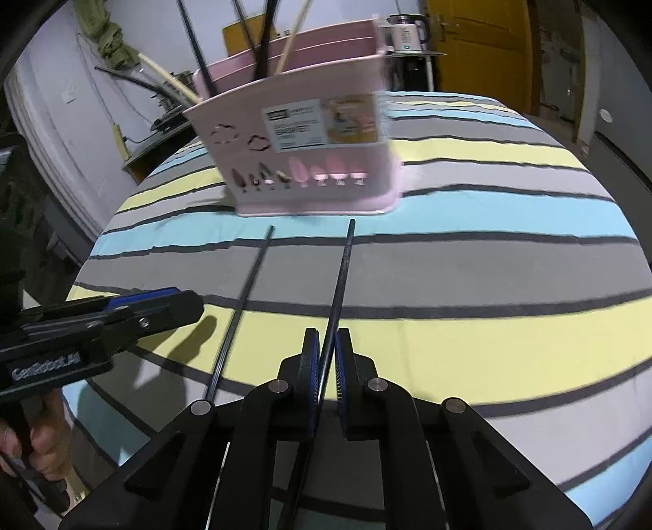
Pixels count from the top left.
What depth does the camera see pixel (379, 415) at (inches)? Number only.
2.7
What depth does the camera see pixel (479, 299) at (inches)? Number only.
4.6
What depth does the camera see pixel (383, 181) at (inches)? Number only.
6.3
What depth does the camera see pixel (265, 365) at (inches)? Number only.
5.0
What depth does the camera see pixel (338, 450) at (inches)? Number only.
3.6
